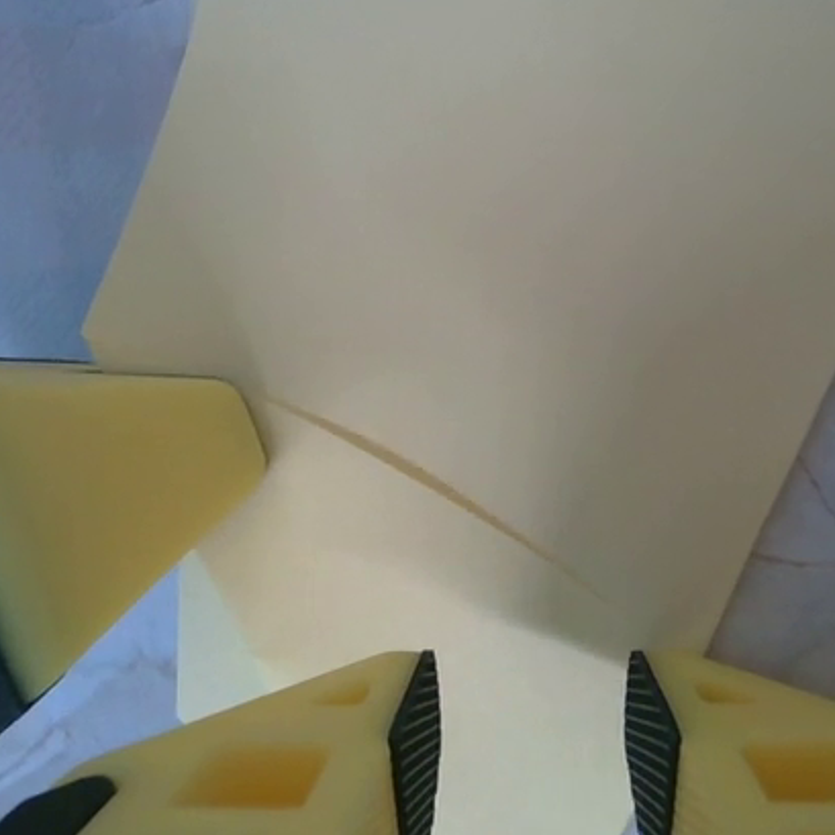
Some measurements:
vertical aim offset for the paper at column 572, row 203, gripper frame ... up: 5.3 centimetres
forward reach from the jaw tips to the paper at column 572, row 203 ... 1.6 centimetres
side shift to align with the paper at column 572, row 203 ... right: 0.4 centimetres
